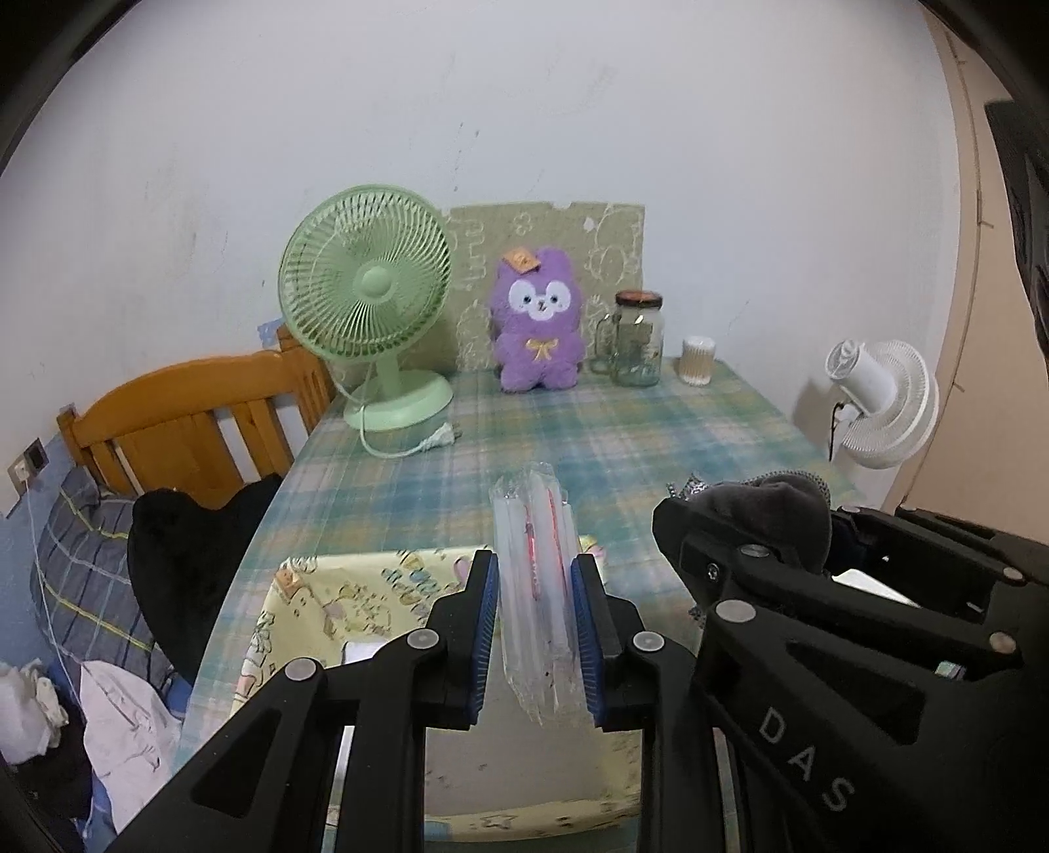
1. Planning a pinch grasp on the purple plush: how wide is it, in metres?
0.127
